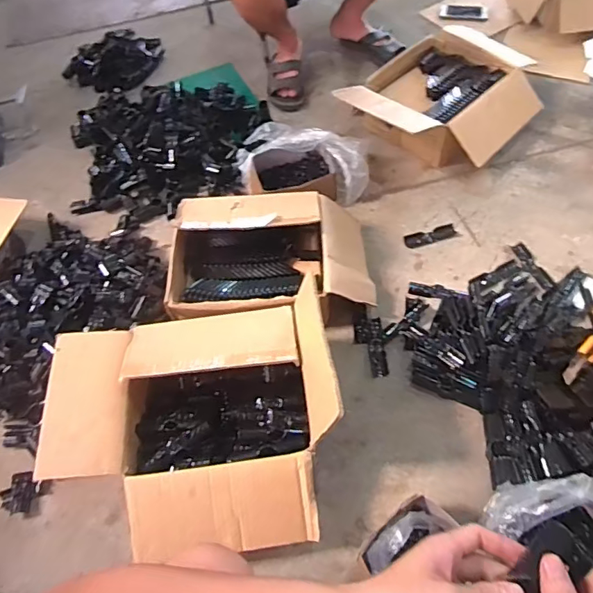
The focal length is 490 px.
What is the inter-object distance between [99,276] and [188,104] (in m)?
0.534

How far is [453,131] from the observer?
1.208m

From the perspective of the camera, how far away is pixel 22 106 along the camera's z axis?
1.472 metres

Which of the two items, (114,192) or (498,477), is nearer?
(498,477)

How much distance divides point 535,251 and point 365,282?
1.366ft

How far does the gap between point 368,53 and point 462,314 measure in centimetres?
99.8

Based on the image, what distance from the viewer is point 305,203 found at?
1078 millimetres

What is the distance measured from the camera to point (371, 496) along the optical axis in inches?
35.19

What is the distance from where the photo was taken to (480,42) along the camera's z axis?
4.535 ft

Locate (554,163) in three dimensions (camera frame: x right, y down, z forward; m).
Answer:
(0.679, -0.350, 1.299)

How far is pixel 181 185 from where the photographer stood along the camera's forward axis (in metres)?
1.267

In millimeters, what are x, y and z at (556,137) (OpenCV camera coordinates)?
(710, -435, 1349)

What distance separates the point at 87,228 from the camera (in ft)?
4.020

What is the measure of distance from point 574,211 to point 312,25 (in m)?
1.050

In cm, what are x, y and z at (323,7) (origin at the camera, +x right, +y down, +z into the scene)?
(9.1, -95.7, 163.8)

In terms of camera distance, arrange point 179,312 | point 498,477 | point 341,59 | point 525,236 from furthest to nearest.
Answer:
1. point 341,59
2. point 525,236
3. point 179,312
4. point 498,477

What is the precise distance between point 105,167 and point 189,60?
58.7 centimetres

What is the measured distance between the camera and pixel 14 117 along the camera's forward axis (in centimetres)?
145.8

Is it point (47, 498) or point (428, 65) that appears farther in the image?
point (428, 65)

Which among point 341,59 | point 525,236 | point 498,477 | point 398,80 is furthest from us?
point 341,59

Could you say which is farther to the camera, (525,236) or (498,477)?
(525,236)

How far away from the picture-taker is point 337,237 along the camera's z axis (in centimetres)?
107.5

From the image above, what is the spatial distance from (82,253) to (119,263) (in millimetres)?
127
